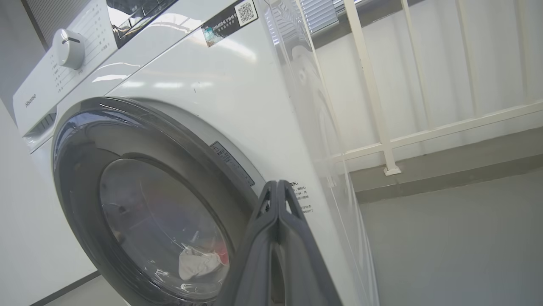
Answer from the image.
Input: Say the depth of the spot at (83, 162).
A) 19.9 centimeters B) 32.9 centimeters
Output: B)
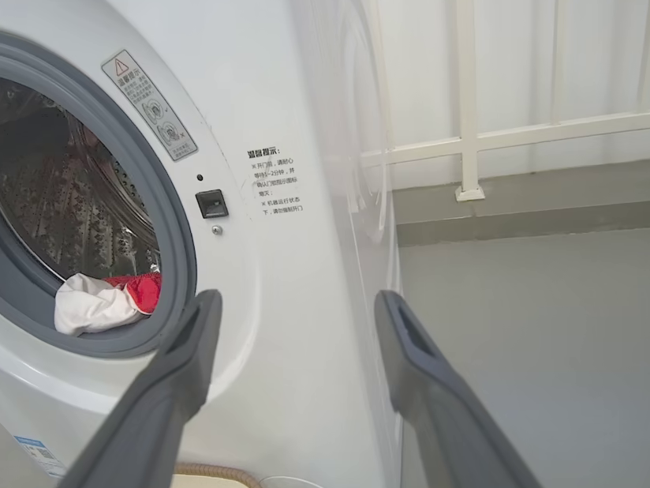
Input: Say the depth of the spot at (596, 160).
A) 109.0 centimeters B) 51.8 centimeters
Output: A)
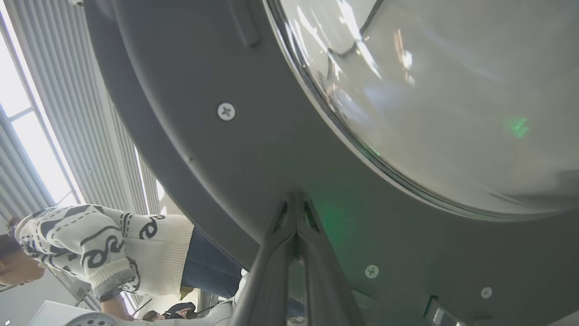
Input: Say the depth of the spot at (216, 80).
A) 18.2 centimeters B) 11.0 centimeters
Output: B)
